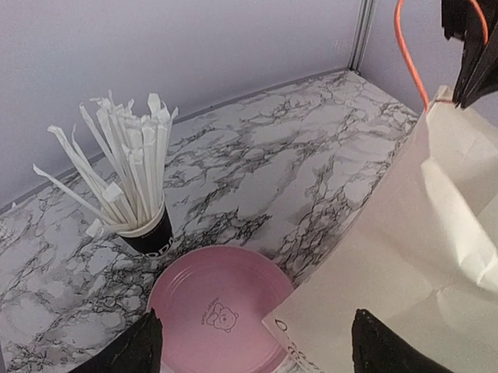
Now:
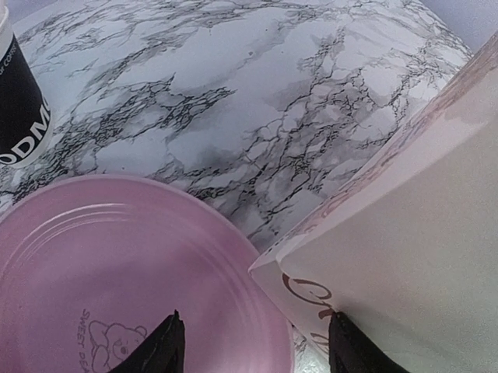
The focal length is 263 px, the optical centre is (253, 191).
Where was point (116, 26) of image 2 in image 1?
[194, 171]
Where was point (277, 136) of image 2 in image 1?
[295, 239]
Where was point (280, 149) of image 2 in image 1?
[297, 245]
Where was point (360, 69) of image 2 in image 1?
[343, 187]
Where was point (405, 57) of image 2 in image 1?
[376, 166]
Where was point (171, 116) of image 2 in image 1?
[241, 232]
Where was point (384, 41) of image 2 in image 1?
[361, 157]
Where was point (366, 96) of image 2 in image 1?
[346, 205]
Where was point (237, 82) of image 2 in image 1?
[272, 210]
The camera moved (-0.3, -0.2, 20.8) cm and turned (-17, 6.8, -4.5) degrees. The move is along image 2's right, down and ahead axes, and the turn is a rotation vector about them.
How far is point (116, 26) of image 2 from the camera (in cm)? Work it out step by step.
In image 1: (194, 171)
Lens distortion: too large to triangulate
Depth ≈ 22.9 cm
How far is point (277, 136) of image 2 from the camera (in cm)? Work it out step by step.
In image 1: (295, 239)
Lens distortion: small
Corrected for the turn = (295, 239) rotated by (17, -6.8, 4.5) degrees = (262, 162)
Shift in y = 162 - 136 = 26 px
Pixels from centre = 162 - 191 = -29 px
Depth = (focal length · move down - pixels from centre · move ahead) / shift = (263 · (-0.2) - (-29) · 20.8) / 26 = (-52.6 - (-603.2)) / 26 = 550.6 / 26 = 21.2 cm
